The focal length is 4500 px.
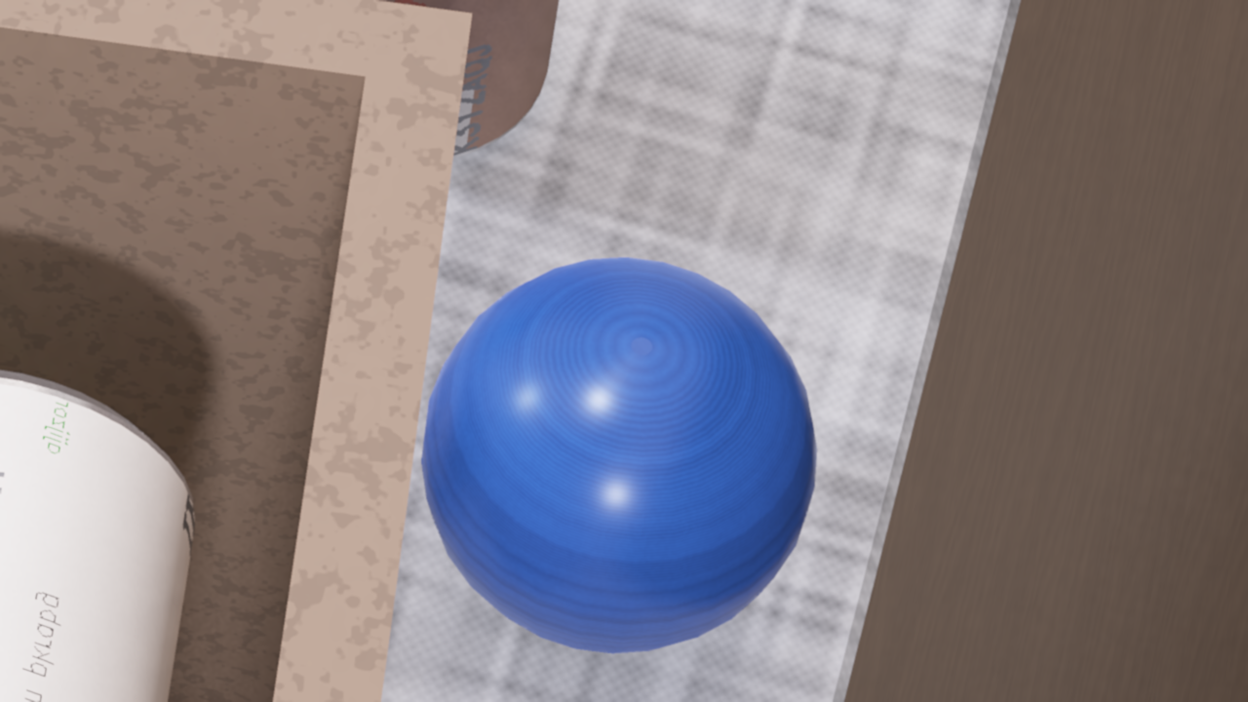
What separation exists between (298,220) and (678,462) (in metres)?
0.150

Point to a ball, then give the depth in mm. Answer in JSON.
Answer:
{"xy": [619, 455], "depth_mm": 727}

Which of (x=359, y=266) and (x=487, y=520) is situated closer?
(x=359, y=266)

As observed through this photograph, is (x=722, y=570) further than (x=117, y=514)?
Yes

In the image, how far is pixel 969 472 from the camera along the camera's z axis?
172.9 cm

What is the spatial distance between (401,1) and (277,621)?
0.148 m

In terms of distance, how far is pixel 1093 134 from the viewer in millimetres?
1826

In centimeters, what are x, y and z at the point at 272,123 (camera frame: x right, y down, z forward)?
(-4.5, -2.9, 57.5)

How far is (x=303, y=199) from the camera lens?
1.930ft

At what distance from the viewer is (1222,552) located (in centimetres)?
172.2

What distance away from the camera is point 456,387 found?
744 millimetres

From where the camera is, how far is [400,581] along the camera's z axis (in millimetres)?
781

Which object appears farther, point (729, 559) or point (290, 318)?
point (729, 559)

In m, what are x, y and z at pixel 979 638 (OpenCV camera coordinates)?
(0.133, 0.108, 1.689)

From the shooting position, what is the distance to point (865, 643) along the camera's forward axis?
1.682 m

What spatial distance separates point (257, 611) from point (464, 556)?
0.075m

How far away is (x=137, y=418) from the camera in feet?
2.086

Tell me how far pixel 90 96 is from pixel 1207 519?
47.10 inches
